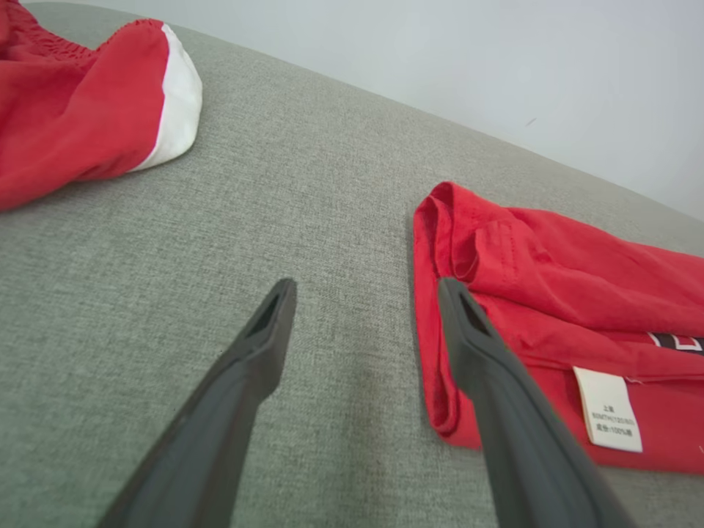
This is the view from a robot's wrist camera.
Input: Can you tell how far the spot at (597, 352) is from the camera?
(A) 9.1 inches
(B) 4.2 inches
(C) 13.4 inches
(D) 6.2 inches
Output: D
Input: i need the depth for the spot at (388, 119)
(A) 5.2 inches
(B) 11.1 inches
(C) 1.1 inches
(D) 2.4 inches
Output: B
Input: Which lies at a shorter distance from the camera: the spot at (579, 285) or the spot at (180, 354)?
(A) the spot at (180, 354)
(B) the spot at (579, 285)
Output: A
